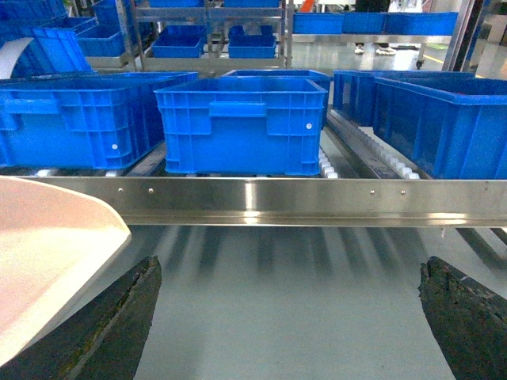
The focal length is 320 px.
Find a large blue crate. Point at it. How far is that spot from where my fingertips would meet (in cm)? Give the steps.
Where the fingertips would meet: pixel (287, 268), depth ≈ 10.1 cm
Large blue crate: pixel (249, 126), depth ≈ 59.2 cm
Ahead = object depth − fingertip depth = 59.2 − 10.1 = 49.1 cm
Right of the fingertips ≈ -2.8 cm
Down from the fingertips ≈ -15.5 cm
Total distance = √(ahead² + right² + down²) = √(49.1² + (-2.8)² + (-15.5)²) = 51.6 cm
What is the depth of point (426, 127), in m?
0.665
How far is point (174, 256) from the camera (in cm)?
92.0
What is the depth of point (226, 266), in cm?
88.1
